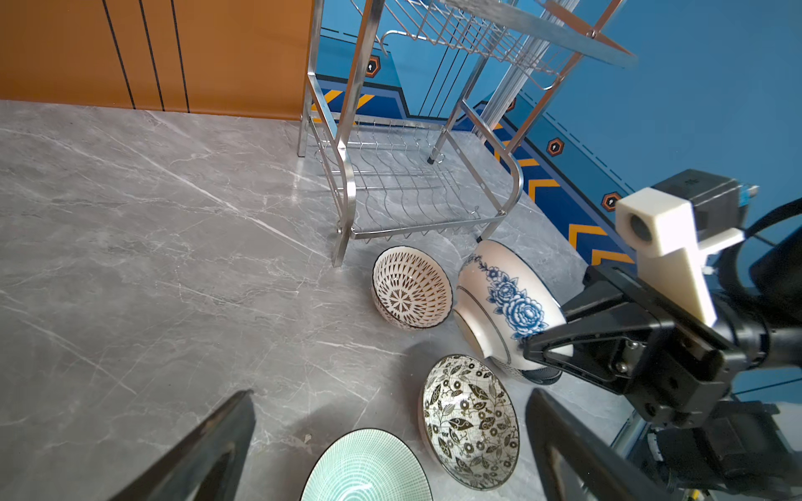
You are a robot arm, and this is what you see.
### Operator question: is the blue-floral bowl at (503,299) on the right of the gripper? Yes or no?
Yes

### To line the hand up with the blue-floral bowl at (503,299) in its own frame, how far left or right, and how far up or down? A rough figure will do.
Right 9 centimeters; down 4 centimeters

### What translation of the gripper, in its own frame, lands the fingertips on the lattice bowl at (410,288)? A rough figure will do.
Right 3 centimeters; down 15 centimeters; forward 28 centimeters

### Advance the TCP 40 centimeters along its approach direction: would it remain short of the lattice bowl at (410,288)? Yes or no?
No

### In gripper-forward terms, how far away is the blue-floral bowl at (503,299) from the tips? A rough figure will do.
Approx. 11 centimeters

